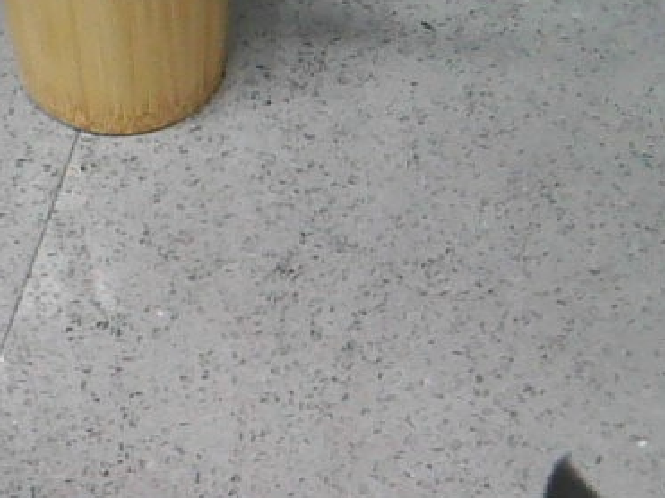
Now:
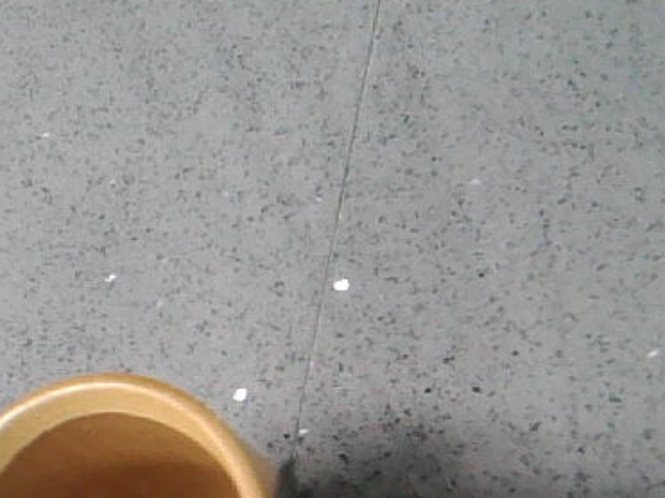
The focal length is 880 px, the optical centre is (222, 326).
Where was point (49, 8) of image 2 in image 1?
out of view
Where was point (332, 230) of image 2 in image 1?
out of view
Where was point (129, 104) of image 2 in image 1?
out of view
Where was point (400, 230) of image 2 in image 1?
out of view
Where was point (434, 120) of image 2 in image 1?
out of view
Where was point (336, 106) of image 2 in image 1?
out of view
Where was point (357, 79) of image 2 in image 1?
out of view
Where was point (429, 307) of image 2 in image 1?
out of view
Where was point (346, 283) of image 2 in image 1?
out of view
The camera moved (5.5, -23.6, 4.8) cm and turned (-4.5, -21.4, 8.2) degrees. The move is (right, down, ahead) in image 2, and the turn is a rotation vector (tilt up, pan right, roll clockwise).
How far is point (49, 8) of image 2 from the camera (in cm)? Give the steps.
Match in image 1: out of view, so can't triangulate
Depth by eye ~ 46.4 cm
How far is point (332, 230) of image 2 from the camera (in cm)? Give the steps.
Match in image 1: out of view, so can't triangulate
Depth by eye ~ 34.1 cm
